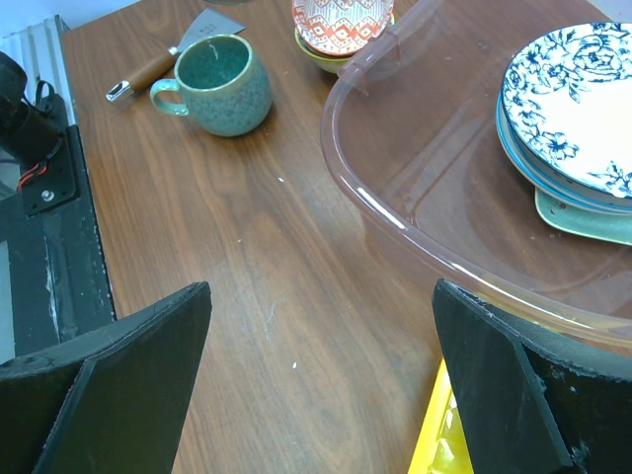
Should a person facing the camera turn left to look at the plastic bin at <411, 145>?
yes

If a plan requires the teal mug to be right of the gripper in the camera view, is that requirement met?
no

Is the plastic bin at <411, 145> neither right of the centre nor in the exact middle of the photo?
no

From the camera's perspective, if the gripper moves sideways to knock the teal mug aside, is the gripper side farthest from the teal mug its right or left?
right

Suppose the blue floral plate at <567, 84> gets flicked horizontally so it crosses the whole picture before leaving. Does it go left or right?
left

